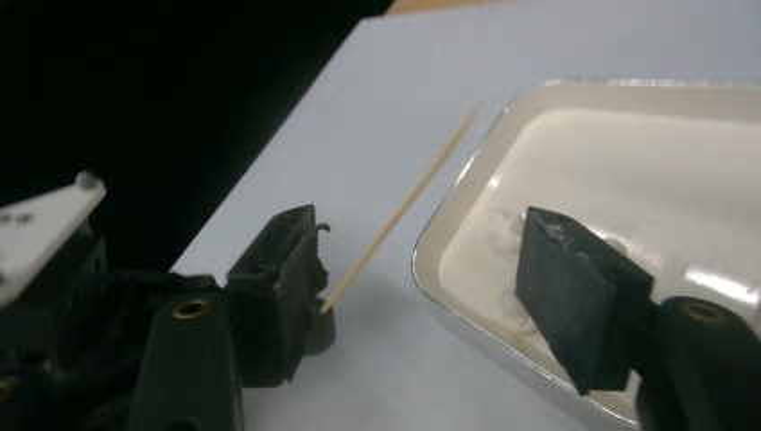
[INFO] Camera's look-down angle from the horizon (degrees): 40
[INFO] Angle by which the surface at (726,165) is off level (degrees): 1
